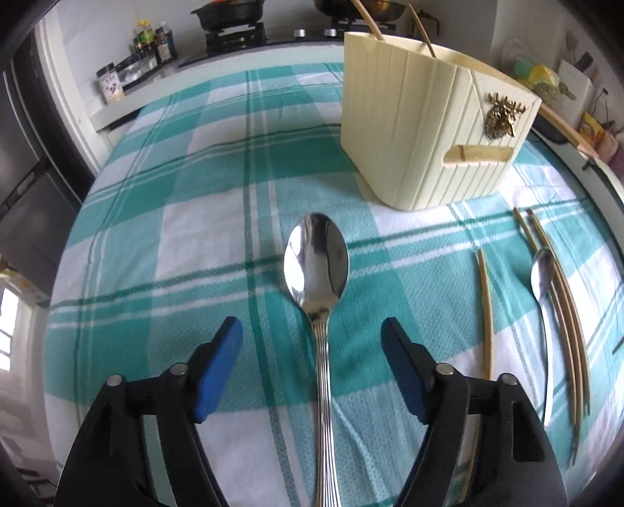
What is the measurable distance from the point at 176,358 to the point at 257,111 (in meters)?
0.322

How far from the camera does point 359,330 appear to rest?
5.39 inches

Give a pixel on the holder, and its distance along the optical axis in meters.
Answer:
(421, 128), 0.122 meters

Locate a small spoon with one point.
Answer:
(543, 273)

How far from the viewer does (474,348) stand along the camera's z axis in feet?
0.407

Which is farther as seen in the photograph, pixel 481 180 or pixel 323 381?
pixel 481 180

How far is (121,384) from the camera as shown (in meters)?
0.061

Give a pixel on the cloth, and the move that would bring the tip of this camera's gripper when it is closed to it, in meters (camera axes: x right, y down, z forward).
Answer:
(187, 218), offset (-0.106, -0.069, 0.057)

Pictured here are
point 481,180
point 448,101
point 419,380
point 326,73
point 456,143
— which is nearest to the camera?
point 419,380

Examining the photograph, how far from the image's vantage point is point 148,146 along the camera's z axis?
0.276 meters

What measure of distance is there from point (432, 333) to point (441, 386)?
75 millimetres

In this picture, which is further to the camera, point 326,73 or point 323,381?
point 326,73

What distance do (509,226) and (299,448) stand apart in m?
0.255

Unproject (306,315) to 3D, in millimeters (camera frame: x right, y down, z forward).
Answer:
(-2, 34, 142)

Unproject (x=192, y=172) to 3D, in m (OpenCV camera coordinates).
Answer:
(-0.125, -0.092, 0.224)

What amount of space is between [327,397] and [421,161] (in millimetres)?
157

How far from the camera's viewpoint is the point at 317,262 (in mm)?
151

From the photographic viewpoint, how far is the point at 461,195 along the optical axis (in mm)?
182

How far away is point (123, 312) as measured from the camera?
143 millimetres

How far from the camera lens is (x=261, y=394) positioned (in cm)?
11.8
